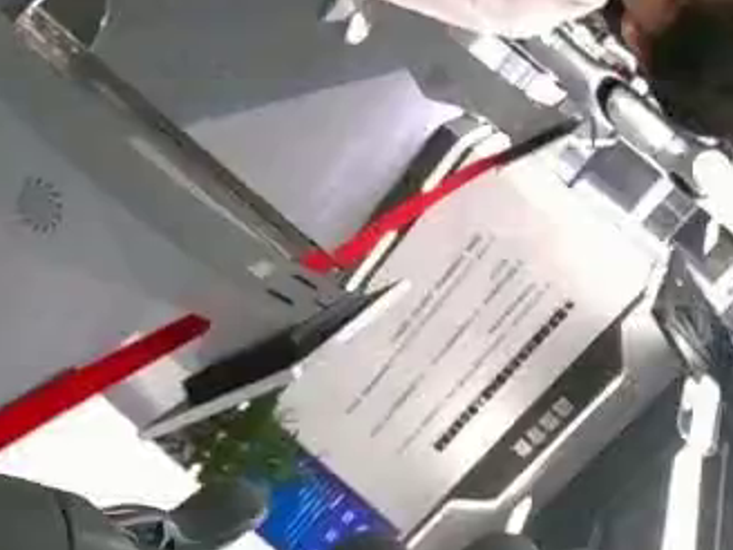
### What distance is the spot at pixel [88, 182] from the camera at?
1.58 meters

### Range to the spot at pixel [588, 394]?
8.39 meters

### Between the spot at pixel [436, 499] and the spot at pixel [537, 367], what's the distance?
1.60 meters

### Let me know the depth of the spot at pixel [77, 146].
1.61 meters

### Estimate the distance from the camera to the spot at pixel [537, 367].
8.40 meters

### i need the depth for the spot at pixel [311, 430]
8.91 meters

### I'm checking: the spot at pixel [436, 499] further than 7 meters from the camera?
Yes

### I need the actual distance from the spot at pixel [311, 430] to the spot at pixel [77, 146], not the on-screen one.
7.48 meters

